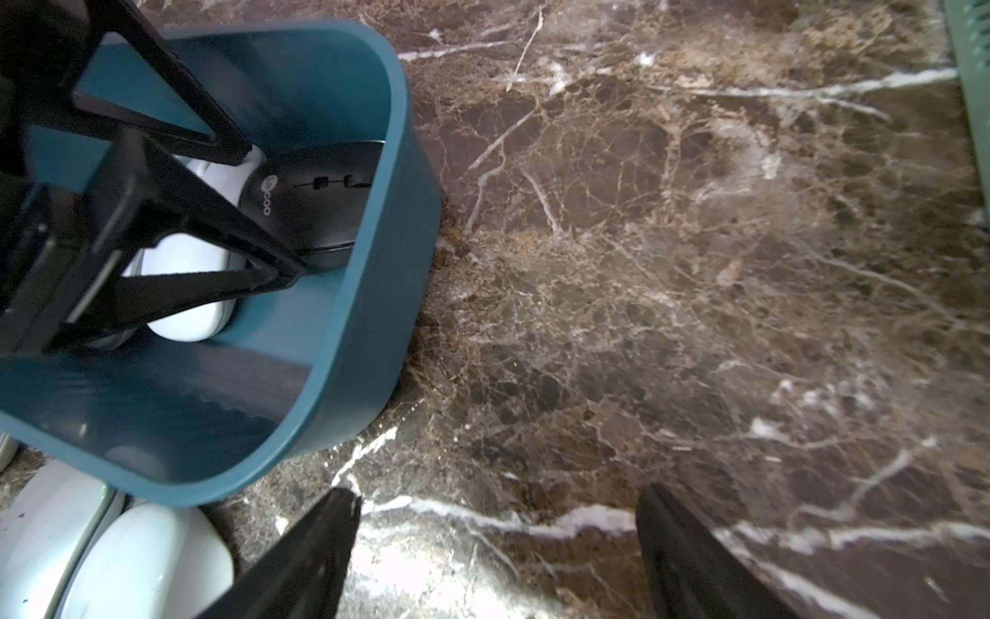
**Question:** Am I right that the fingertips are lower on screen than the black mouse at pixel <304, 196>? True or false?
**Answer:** True

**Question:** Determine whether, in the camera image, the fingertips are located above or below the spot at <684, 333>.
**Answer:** Below

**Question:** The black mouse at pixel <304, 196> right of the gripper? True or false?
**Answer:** False

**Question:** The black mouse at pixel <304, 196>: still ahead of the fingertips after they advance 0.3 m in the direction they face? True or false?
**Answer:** False

